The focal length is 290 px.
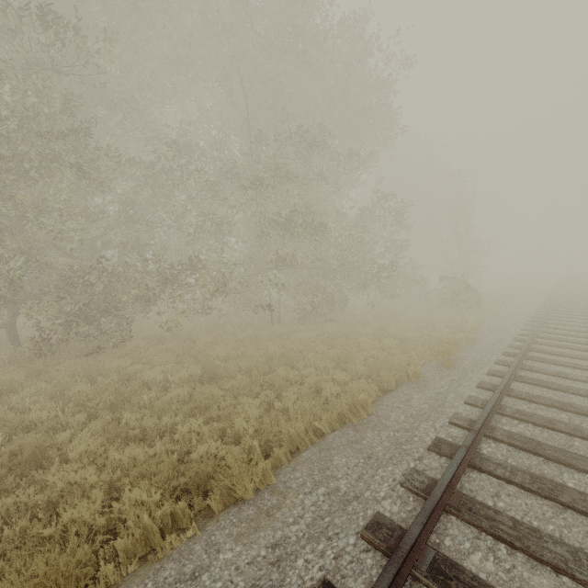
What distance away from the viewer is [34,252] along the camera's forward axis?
973 cm

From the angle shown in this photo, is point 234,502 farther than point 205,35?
No

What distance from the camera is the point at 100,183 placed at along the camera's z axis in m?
9.06

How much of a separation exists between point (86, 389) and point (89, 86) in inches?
455

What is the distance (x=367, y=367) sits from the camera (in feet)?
30.0

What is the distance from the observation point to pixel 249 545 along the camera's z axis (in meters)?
3.30

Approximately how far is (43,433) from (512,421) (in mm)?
9126

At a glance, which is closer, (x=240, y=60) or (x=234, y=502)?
(x=234, y=502)

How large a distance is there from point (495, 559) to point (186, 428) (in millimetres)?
4806

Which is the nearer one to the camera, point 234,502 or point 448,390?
point 234,502

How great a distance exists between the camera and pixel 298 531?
3453 millimetres

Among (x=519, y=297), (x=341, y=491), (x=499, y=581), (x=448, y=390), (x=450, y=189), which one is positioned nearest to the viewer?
(x=499, y=581)

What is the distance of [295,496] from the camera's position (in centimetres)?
395

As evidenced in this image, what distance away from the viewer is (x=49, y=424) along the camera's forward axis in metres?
6.43

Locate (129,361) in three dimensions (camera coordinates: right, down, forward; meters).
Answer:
(-5.09, 2.09, 9.08)

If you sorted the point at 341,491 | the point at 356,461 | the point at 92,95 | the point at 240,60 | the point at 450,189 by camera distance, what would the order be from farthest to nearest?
the point at 450,189 > the point at 240,60 > the point at 92,95 > the point at 356,461 > the point at 341,491

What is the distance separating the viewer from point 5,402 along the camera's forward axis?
22.8ft

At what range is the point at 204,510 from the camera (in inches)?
170

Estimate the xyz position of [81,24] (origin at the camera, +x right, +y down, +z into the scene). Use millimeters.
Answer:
(-7037, -8921, 9727)

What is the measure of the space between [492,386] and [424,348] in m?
4.32

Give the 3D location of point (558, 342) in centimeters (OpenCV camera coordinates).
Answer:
(904, 165, 1006)

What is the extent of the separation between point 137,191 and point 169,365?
8.16m

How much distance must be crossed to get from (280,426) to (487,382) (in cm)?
496
